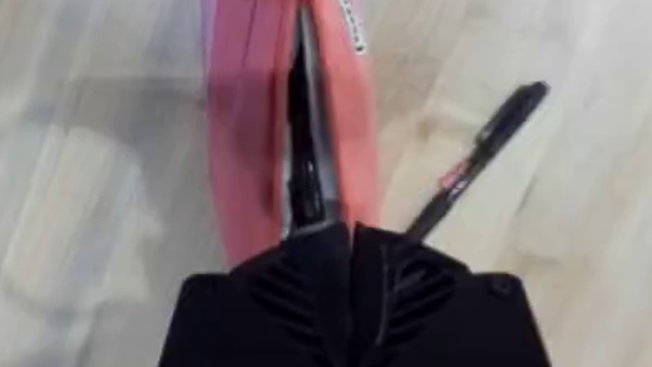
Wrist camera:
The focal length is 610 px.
Work out whether the point at <409, 83> or the point at <296, 155> is the more distant one. Format: JSON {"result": "point at <409, 83>"}
What depth does the camera see the black marker at <483, 158> at? Give it in mm. Format: JSON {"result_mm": 379}
whats closer to the camera the point at <644, 156> or the point at <170, 165>
Format: JSON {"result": "point at <170, 165>"}
depth from camera for the point at <524, 146>
Give it in mm. Format: JSON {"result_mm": 389}
How far away from the viewer does the point at <536, 171> sit? Give it in mm. Format: JSON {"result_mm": 394}
